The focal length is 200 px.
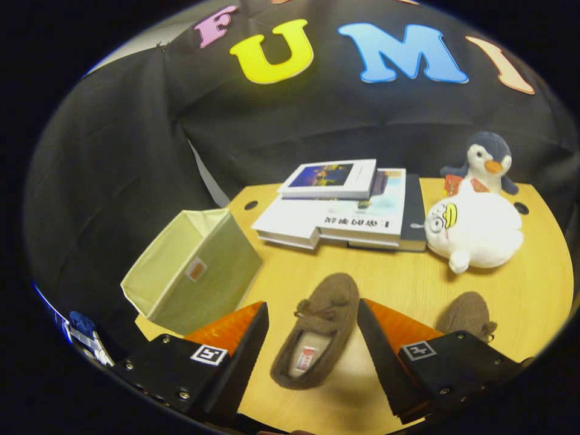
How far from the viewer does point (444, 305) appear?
8.39 inches

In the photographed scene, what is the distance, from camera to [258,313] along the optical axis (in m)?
0.118

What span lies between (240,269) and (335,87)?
0.651 metres

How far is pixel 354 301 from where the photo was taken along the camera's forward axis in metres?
0.279

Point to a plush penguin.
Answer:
(487, 160)

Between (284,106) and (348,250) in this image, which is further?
(284,106)

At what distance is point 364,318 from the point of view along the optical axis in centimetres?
11.4

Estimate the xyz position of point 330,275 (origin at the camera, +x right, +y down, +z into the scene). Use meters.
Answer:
(0.077, 0.127, 0.361)

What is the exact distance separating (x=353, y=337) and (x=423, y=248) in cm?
22.6

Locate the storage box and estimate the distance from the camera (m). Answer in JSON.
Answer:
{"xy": [194, 272], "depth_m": 0.290}

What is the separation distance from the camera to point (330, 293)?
314 millimetres

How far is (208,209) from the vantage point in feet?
3.813

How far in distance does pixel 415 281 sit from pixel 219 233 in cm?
36.3

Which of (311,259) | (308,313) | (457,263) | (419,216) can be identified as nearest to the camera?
(457,263)

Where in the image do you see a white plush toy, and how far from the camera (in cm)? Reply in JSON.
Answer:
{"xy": [475, 232], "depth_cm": 20.3}

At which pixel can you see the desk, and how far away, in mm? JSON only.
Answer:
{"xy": [390, 284], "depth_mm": 296}

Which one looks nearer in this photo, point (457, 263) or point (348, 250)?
point (457, 263)

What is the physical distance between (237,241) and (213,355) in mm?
331

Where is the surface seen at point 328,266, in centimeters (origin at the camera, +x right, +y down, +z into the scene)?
(7.8, 11.4, 38.8)

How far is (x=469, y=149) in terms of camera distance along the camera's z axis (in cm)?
24.0

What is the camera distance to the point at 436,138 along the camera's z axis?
437 millimetres
